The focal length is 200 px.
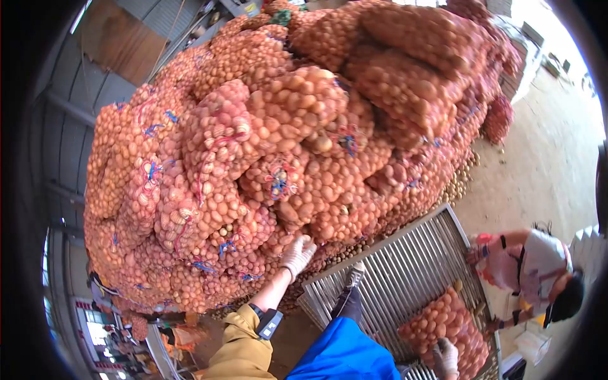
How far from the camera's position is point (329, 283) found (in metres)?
1.117

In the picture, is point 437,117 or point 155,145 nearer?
point 437,117

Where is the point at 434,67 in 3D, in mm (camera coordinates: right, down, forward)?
(462, -469, 536)

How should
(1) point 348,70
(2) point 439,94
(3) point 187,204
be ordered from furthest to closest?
1. (1) point 348,70
2. (3) point 187,204
3. (2) point 439,94

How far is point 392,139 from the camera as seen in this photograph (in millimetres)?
855

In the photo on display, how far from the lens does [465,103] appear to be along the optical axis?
2.164 ft

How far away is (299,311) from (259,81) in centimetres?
222.6

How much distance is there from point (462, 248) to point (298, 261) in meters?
0.994

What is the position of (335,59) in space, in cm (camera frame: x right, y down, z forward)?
(11.8, -71.0, 89.3)

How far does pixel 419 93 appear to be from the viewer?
56.8 centimetres

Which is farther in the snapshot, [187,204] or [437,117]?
[187,204]

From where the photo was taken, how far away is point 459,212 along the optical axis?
164.1 centimetres

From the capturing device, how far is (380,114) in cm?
81.6

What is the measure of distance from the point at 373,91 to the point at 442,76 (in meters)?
0.300

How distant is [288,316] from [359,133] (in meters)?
2.185

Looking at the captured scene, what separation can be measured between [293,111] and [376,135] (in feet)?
1.299

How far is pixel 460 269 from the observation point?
0.838 metres

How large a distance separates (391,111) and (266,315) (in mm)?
770

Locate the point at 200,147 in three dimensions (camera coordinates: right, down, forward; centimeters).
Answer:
(-46.3, -17.2, 68.6)

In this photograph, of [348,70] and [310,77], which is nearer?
[310,77]

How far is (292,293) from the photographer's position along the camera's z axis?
2.053m

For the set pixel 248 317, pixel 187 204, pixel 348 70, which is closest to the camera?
pixel 248 317

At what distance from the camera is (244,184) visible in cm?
90.1
